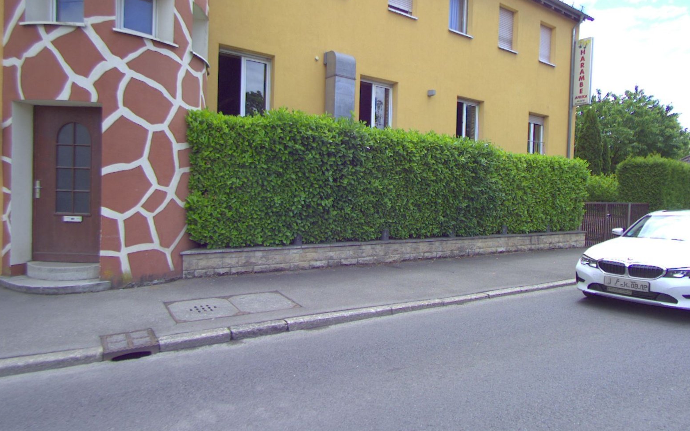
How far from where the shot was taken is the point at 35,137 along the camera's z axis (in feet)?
20.2

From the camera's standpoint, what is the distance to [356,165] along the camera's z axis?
8.40 meters

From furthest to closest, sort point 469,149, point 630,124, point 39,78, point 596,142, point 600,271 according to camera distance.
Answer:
point 630,124, point 596,142, point 469,149, point 600,271, point 39,78

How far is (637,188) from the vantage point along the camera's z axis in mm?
16712

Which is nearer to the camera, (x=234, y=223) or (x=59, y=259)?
(x=59, y=259)

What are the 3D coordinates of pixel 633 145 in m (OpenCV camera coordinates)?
(14.97, -3.53, 22.79)

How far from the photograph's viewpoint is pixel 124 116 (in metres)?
5.93

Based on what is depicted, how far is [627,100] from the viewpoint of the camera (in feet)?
72.8

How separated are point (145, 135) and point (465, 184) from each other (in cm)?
704

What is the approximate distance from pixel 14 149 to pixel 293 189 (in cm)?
412

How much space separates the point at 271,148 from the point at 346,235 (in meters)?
2.37

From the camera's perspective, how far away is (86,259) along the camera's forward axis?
244 inches

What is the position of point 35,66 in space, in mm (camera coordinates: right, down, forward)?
(-4094, -1886, 5630)

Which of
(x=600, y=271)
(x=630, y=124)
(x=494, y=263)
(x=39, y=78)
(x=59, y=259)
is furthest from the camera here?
(x=630, y=124)

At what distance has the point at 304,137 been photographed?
7.73 m

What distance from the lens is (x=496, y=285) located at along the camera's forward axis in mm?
7514

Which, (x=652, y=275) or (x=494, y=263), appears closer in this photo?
(x=652, y=275)

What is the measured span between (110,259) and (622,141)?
23892mm

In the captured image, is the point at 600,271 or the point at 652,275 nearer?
the point at 652,275

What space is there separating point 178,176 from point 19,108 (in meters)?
2.29

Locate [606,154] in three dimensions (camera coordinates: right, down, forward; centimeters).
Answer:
(1487, -336, 2497)

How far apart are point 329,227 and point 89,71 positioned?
15.1ft

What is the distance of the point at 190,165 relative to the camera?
272 inches
